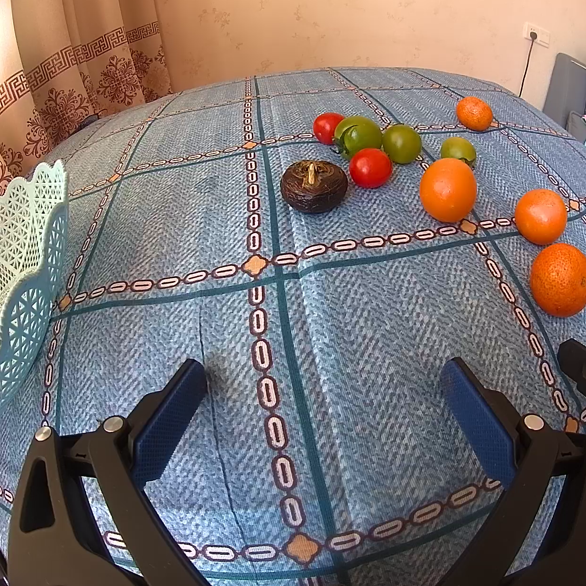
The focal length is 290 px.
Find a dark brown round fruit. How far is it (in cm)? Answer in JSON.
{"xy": [313, 187], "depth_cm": 15.2}
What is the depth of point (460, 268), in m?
0.139
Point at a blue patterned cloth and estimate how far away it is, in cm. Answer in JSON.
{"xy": [323, 463], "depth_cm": 9.0}
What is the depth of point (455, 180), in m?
0.140
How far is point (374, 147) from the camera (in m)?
0.184
